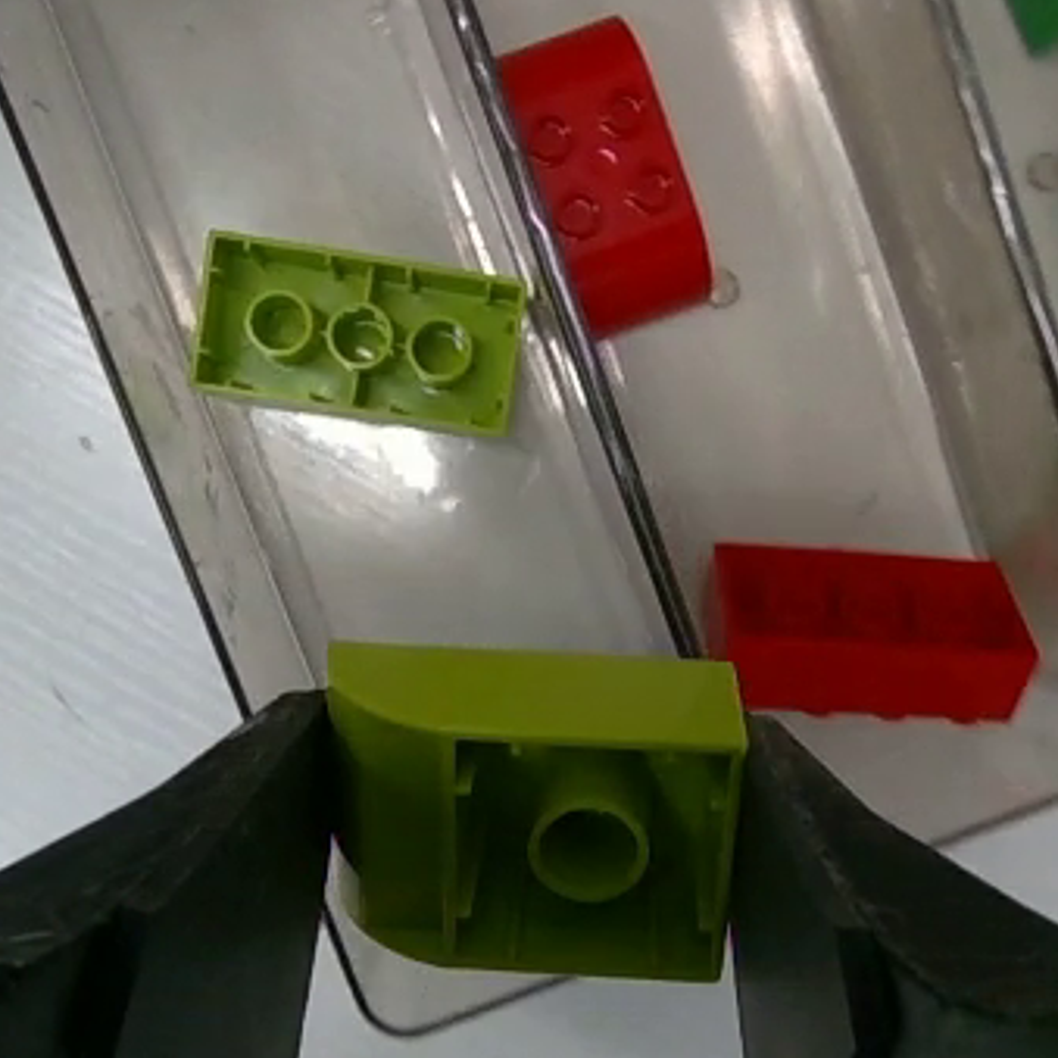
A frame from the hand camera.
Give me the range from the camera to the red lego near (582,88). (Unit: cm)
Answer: I'd estimate 25 centimetres.
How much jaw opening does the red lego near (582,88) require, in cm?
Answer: I'd estimate 3 centimetres.
